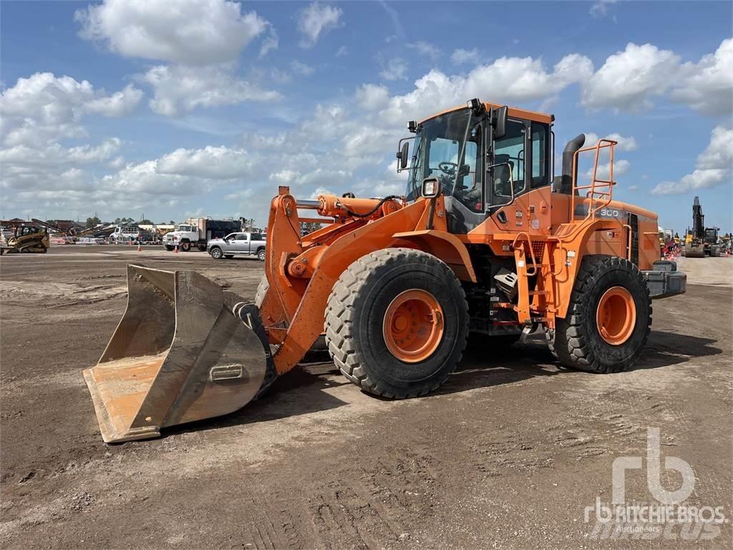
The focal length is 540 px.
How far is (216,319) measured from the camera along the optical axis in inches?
175

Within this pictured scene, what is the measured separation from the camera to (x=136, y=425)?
161 inches

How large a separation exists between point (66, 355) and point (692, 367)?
26.4 feet

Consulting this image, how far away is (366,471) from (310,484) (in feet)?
1.33

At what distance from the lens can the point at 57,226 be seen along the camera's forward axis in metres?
74.8

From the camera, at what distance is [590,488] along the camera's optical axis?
11.4 ft

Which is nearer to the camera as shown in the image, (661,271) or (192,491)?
(192,491)

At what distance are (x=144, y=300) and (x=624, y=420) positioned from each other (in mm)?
5000

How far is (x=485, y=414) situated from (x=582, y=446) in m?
0.94

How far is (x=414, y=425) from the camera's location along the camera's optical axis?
4.55 m

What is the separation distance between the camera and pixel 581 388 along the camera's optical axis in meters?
5.81

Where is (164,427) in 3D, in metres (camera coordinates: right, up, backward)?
(-1.55, -1.17, -4.17)

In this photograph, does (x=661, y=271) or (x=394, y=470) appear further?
(x=661, y=271)

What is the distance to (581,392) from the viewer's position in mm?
5668

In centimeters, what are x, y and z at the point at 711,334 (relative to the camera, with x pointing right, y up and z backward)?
(631, -109, -991)

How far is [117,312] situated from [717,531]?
34.1 feet

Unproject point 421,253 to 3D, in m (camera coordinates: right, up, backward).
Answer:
(0.56, 0.21, -5.43)

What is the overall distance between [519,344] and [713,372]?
2.59 metres

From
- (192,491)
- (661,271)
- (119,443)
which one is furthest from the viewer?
(661,271)

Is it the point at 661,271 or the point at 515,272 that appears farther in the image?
the point at 661,271

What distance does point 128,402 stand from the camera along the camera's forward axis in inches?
183

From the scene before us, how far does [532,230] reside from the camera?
6523 mm

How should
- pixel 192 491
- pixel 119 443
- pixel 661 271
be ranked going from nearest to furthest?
1. pixel 192 491
2. pixel 119 443
3. pixel 661 271
